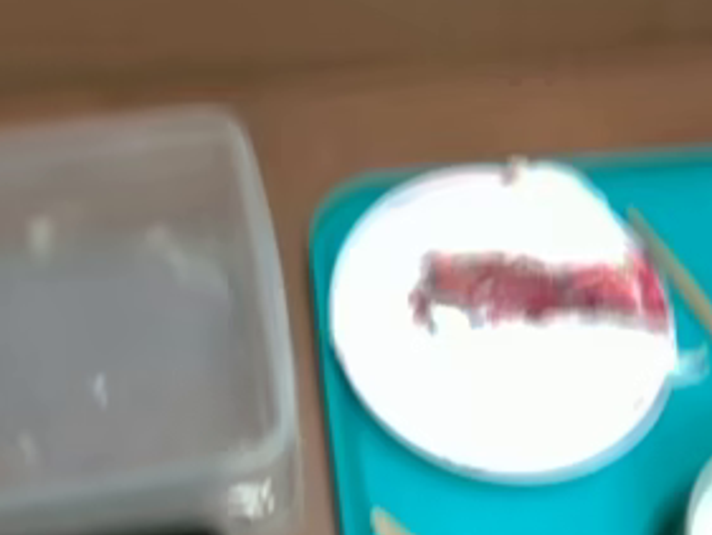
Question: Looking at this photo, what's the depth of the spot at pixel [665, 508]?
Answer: Looks like 42.3 cm.

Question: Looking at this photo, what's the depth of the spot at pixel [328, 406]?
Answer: Looks like 43.7 cm.

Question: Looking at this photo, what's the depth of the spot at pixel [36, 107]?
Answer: Looks like 55.9 cm.

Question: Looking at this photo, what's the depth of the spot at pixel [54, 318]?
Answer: Looks like 46.0 cm.

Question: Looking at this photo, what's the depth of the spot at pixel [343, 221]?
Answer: Looks like 51.1 cm.

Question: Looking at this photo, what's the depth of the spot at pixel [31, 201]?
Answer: Looks like 43.0 cm.

